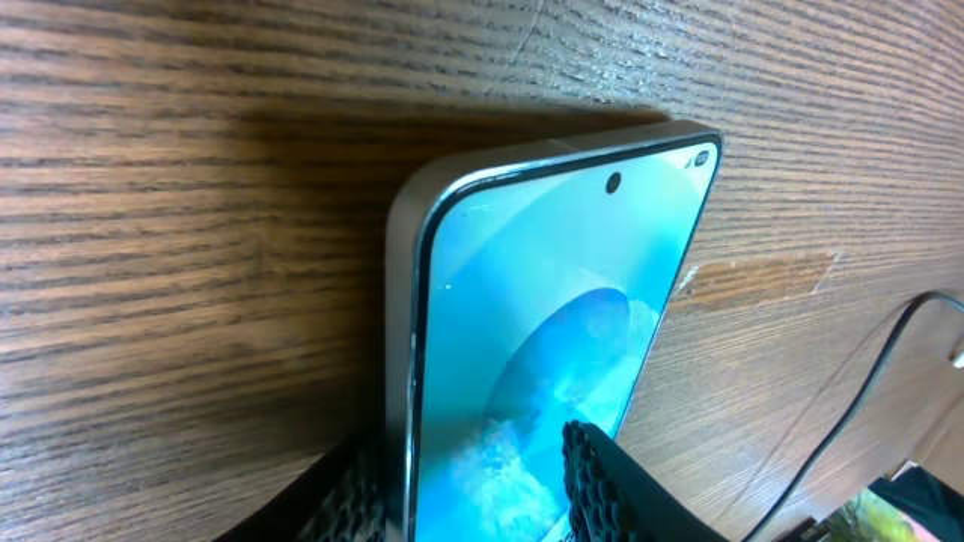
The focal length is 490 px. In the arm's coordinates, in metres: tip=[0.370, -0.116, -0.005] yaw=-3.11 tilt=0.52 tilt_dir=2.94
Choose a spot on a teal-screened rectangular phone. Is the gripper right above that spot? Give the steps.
Teal-screened rectangular phone: at (558, 360)
Where the gripper would land: (478, 444)
Offset right in the image ≈ 0.016 m
Offset up in the image ≈ 0.015 m
Image right, in the arm's axes = (cos(yaw), sin(yaw)) = (cos(-3.11), sin(-3.11)) = (-1.000, -0.032)
Image up, in the arm's axes = (-sin(yaw), cos(yaw)) = (0.032, -1.000)
Move = offset right · image right + offset up · image up = 0.016 · (-1.000, -0.032) + 0.015 · (0.032, -1.000) = (-0.016, -0.016) m
Goal = tip + move = (0.370, -0.116) + (-0.016, -0.016) = (0.354, -0.132) m
Length of the move = √((-0.016)² + (-0.016)²) = 0.023 m
Lined up (within 0.02 m)? 0.023 ≥ 0.02, so no
